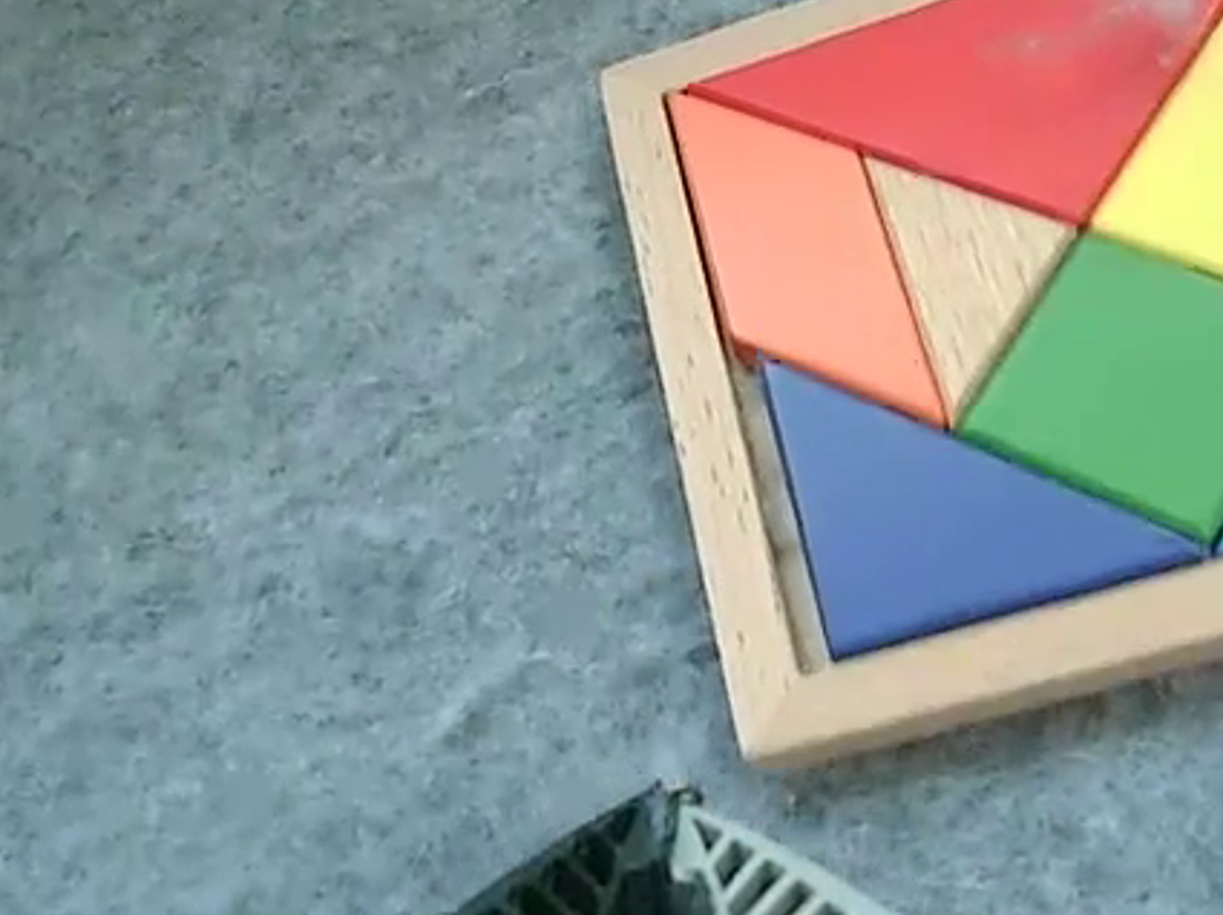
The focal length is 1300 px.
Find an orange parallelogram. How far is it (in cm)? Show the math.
Location: (807, 248)
Edges: (715, 289), (884, 233)
Apparent size = √((884 - 715)² + (289 - 233)²) = 178 px
Physical size ≈ 2.5 cm
Distance = focal length × physical size / apparent size = 1300 × 2.5 / 178 = 18.3 cm
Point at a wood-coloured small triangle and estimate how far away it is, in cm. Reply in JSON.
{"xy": [965, 274], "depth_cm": 18.0}
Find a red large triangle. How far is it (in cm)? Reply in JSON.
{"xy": [994, 76], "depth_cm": 19.1}
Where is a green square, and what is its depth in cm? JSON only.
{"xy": [1152, 378], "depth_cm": 16.7}
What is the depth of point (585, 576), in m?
0.187
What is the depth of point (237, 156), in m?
0.235
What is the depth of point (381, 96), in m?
0.233
